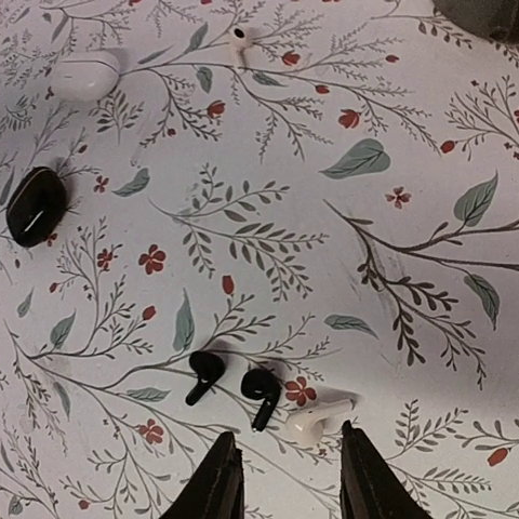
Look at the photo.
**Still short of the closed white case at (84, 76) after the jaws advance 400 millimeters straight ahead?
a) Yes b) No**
b

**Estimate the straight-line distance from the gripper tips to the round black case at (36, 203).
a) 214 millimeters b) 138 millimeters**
a

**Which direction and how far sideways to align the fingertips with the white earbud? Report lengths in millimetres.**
12 millimeters to the right.

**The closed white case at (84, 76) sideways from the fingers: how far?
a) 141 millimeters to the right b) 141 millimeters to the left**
b

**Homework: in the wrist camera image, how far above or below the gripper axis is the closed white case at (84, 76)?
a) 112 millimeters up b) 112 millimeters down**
a

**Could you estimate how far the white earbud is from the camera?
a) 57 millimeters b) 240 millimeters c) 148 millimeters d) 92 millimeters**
c

